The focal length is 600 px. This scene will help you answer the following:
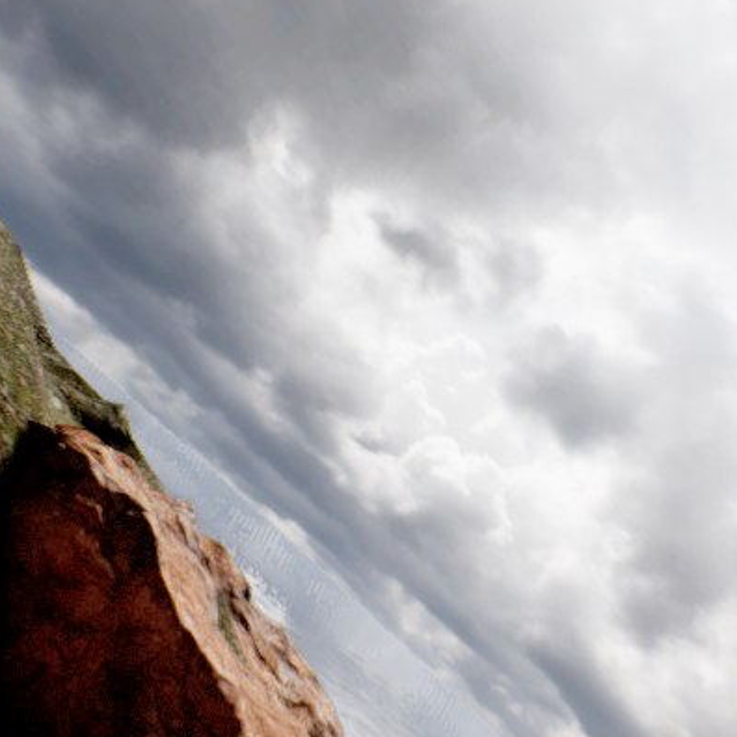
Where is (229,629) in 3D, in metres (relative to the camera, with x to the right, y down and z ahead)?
(-10.49, 20.81, 51.57)

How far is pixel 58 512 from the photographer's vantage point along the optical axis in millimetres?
38666

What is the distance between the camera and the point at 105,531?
3902cm

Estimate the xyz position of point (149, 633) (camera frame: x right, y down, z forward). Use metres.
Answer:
(-11.66, 14.58, 36.39)

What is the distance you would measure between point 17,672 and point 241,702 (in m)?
12.0

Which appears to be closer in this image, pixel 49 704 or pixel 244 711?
pixel 49 704

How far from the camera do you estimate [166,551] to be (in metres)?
45.6

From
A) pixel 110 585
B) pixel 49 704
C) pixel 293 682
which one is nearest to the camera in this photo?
pixel 49 704

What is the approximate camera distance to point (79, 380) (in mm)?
67118

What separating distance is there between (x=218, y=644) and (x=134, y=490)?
1251cm

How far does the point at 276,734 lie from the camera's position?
41083 millimetres

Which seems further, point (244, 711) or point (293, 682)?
point (293, 682)

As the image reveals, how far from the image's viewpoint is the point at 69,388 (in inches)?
2326

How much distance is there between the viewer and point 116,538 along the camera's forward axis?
3881cm

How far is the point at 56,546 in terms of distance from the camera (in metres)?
37.4

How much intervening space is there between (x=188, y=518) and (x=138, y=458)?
12.4m

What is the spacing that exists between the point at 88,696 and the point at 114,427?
32.5m

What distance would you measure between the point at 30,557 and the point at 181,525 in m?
13.8

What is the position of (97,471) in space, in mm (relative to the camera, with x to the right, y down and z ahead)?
(-16395, 6257, 40867)

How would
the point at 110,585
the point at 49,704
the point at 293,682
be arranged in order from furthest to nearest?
the point at 293,682
the point at 110,585
the point at 49,704

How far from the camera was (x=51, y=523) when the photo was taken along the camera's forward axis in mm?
38113

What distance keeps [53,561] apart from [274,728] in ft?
57.8

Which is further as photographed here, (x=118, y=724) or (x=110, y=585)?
(x=110, y=585)
